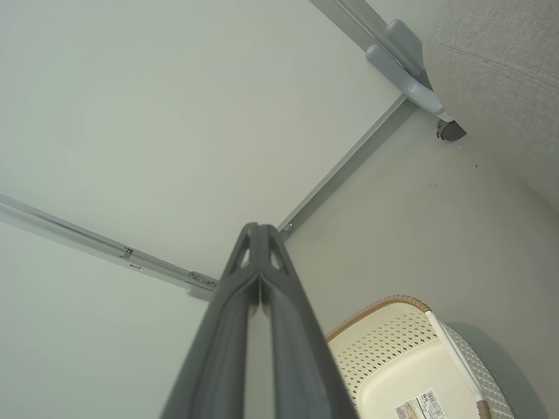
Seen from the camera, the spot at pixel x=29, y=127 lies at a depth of 714 mm.
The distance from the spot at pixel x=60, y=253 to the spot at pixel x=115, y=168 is 309 mm.
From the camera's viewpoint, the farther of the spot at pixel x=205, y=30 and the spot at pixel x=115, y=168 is the spot at pixel x=115, y=168.
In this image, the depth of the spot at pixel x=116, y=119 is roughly 739 mm.
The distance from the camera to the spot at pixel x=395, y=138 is 861 mm.
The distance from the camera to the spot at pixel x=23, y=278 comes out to 689 mm.
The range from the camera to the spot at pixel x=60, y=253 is 796 mm.
